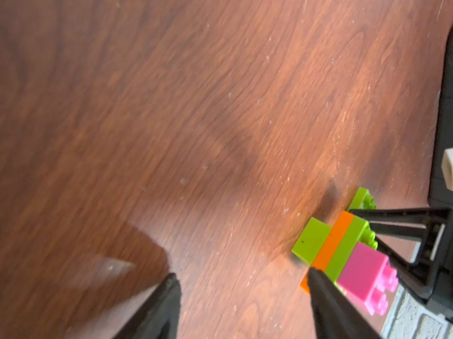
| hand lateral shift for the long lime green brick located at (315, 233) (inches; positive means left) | -2.2 |
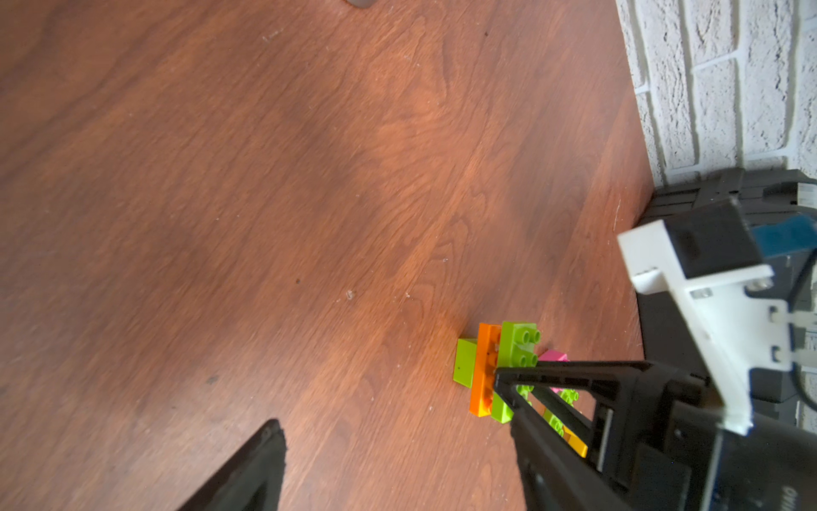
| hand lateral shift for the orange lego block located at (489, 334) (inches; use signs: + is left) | -2.6 |
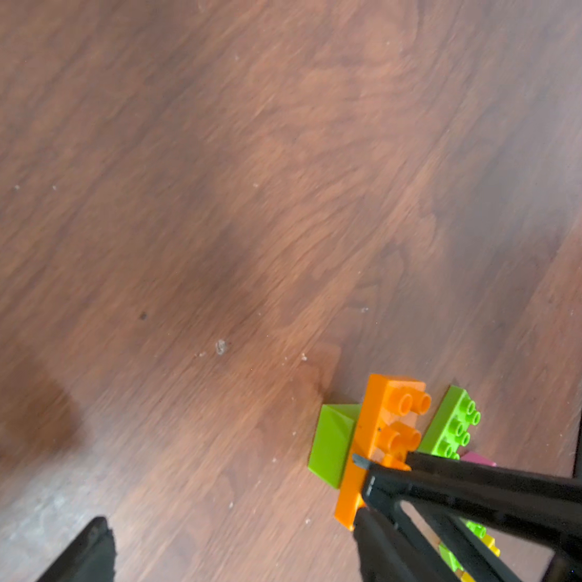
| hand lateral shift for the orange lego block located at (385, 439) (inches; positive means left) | -2.4 |
